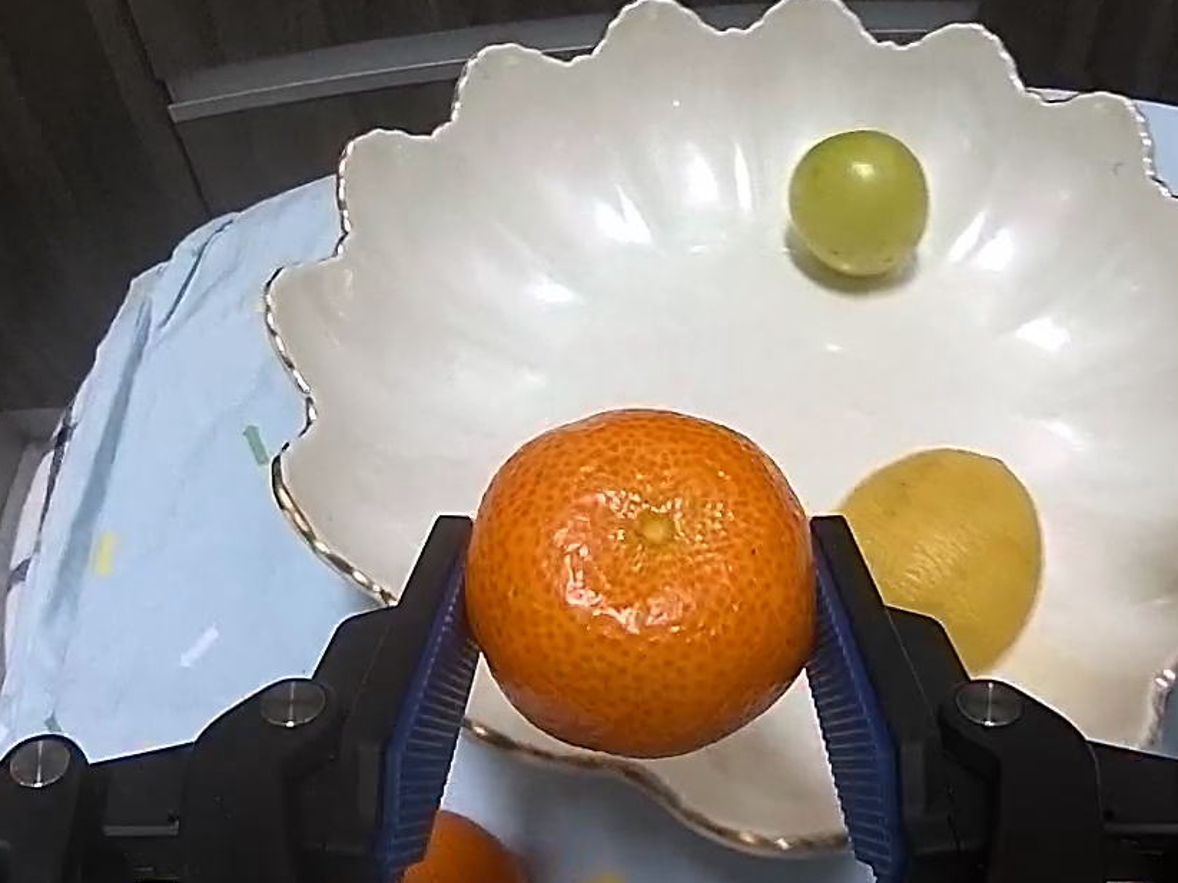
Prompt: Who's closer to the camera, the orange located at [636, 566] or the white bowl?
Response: The orange

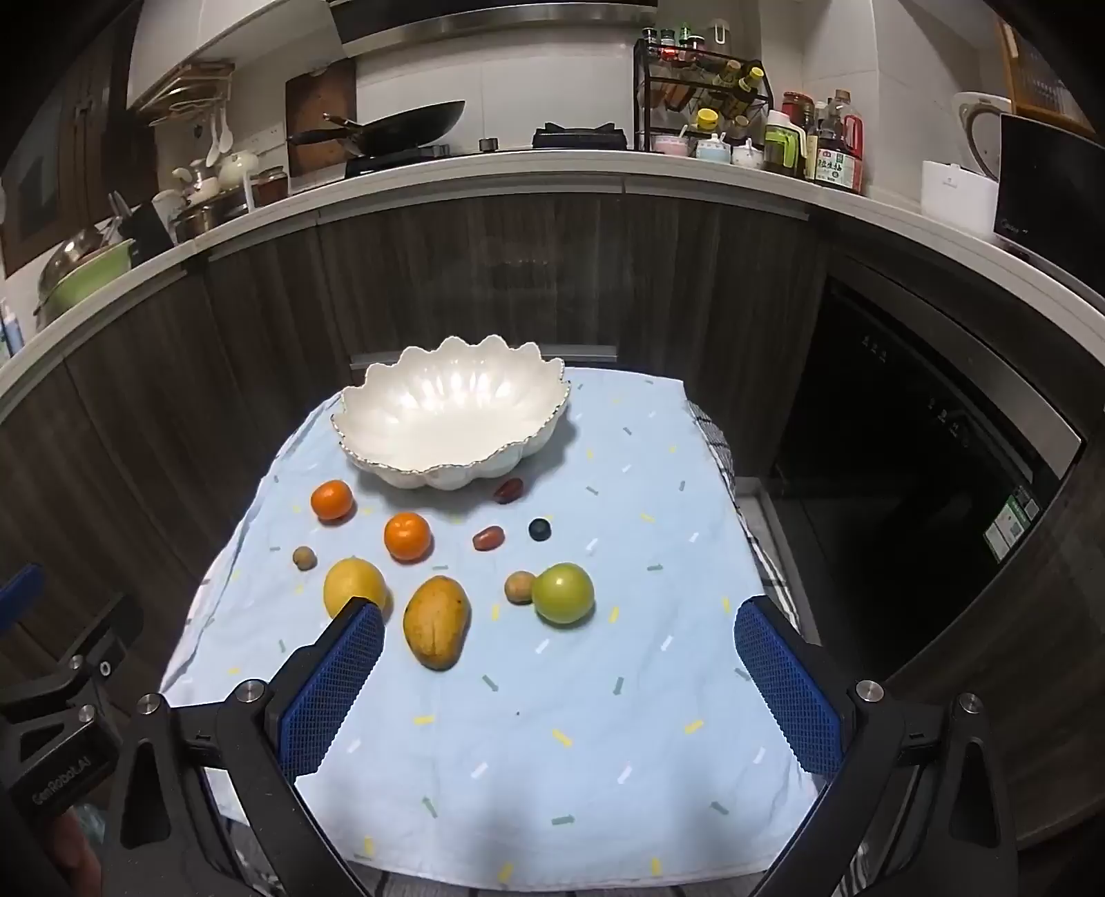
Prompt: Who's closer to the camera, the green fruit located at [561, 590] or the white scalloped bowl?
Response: The green fruit

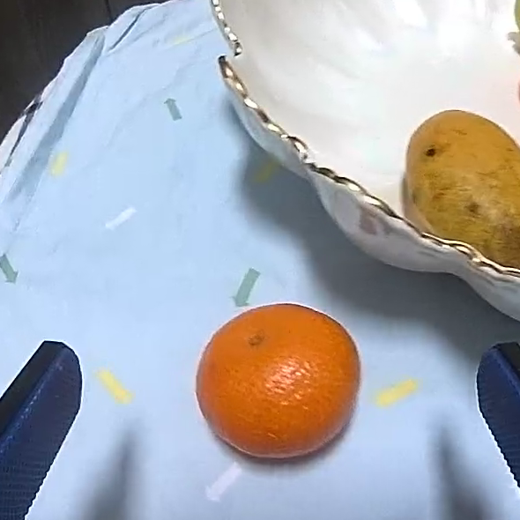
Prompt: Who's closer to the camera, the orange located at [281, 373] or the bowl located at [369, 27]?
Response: The orange

